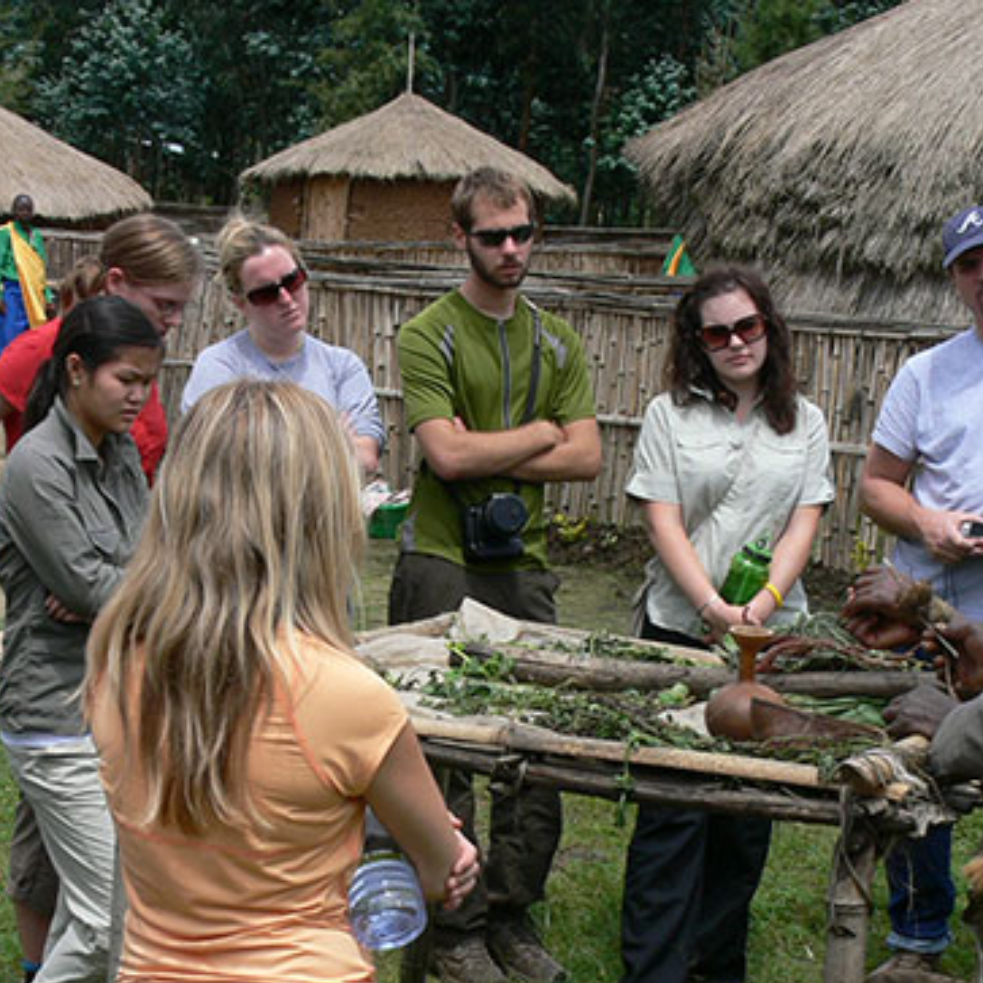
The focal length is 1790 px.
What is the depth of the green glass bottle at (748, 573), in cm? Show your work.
Edges: (761, 539), (735, 606)
Physical size: about 20.1 cm
Size in the image = sqrt((761 - 735)^2 + (606 - 539)^2) = 72 px
Distance = focal length * physical size / size in the image = 1790 * 20.1 / 72 = 499.7 cm
